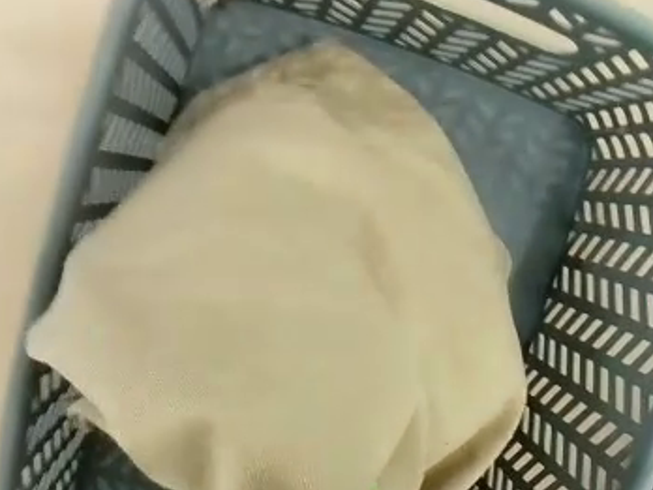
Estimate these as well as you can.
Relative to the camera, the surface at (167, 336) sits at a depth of 0.15 m.
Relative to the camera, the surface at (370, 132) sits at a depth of 0.24 m.
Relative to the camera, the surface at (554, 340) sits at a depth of 0.31 m.
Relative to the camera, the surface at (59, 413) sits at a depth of 0.24 m.
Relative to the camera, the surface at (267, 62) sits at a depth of 0.30 m.
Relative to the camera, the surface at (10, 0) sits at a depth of 0.29 m.
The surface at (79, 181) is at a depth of 0.19 m.
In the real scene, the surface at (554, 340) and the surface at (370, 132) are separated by 0.15 m, point to point.
